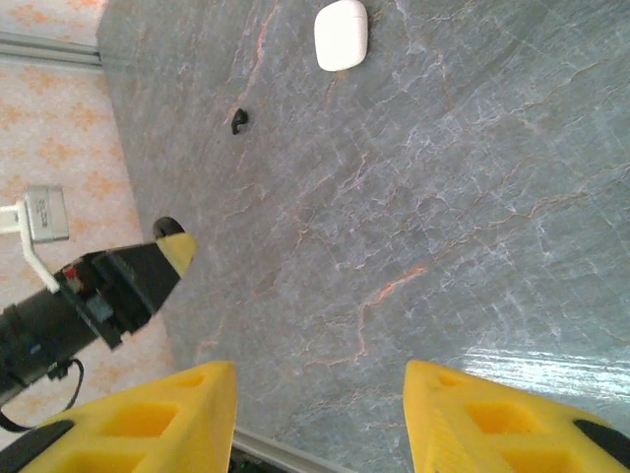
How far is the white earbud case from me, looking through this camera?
about 27.3 centimetres

